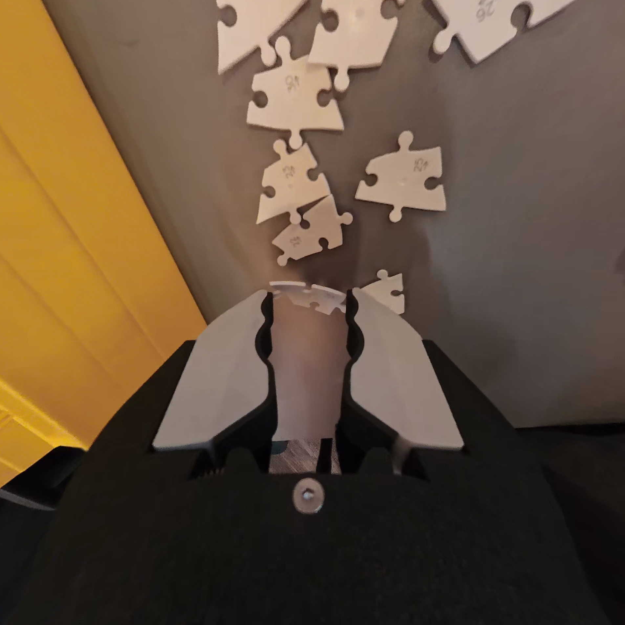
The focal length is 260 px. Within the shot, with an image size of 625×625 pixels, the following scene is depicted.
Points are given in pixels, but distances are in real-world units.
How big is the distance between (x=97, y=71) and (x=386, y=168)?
0.428 ft

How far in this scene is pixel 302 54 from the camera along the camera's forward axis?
0.326ft

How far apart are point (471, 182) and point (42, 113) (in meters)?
0.170

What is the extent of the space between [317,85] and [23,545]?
1.294 meters

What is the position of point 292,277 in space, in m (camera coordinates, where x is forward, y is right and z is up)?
(0.159, -0.012, 0.021)

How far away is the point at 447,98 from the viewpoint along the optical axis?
10.0 centimetres

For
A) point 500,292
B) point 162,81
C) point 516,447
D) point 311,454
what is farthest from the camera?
point 311,454

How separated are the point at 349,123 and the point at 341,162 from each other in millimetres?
15

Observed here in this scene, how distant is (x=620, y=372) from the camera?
0.159 meters

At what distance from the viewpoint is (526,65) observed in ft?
0.299

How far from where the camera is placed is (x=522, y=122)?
0.329ft

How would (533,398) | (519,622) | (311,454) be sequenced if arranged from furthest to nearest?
(311,454) > (533,398) > (519,622)

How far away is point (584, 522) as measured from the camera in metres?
0.168

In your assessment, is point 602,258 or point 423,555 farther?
point 602,258

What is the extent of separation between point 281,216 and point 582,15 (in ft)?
0.402

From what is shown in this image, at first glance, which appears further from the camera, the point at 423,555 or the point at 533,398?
the point at 533,398

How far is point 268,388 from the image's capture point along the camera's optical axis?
74 millimetres

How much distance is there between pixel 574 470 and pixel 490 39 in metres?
0.251

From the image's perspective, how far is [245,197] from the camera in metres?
0.135

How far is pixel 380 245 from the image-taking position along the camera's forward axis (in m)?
0.138

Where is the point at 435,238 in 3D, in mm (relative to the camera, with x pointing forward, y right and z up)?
(132, 61, 37)

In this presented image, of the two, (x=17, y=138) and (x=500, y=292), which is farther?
(x=500, y=292)

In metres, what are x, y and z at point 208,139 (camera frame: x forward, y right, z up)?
(0.122, -0.048, 0.080)
